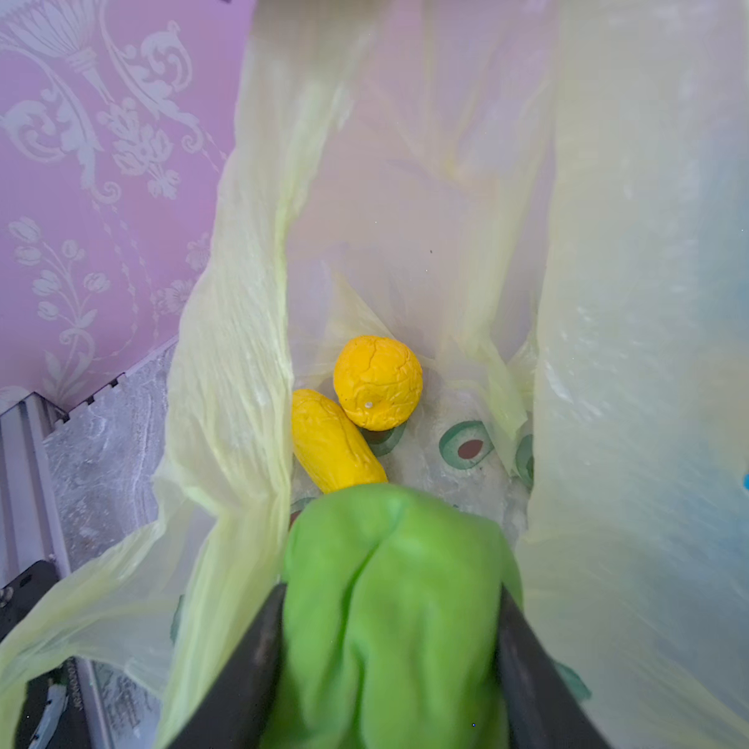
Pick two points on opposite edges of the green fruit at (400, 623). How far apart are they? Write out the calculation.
Physical size ~ 3.7 cm
Endpoints: (283, 612), (496, 633)
Apparent size = sqrt((496 - 283)**2 + (633 - 612)**2) = 214 px
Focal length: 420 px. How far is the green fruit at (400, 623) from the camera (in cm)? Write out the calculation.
Distance = focal length * physical size / apparent size = 420 * 3.7 / 214 = 7.3 cm
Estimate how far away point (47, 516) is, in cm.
38.3
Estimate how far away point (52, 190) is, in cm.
40.5
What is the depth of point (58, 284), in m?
0.45
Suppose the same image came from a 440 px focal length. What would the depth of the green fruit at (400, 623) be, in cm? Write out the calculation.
Distance = focal length * physical size / apparent size = 440 * 3.7 / 214 = 7.6 cm
